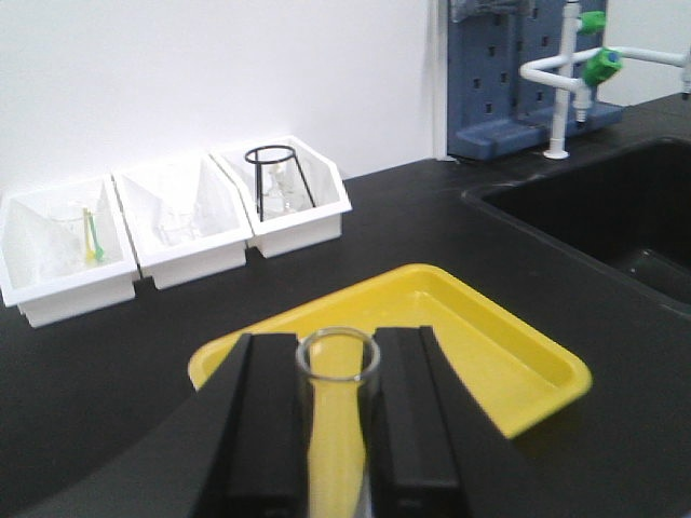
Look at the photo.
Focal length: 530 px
The image puts point 193,465 at a depth of 72 mm.
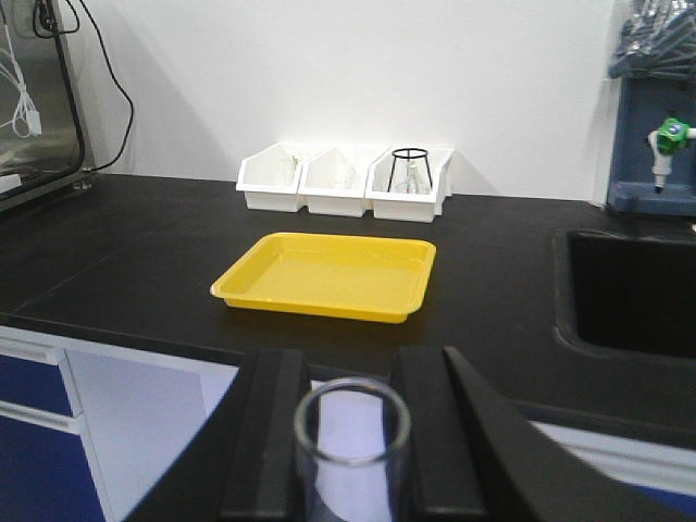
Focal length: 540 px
The image puts point 531,275 at a depth of 902 mm.
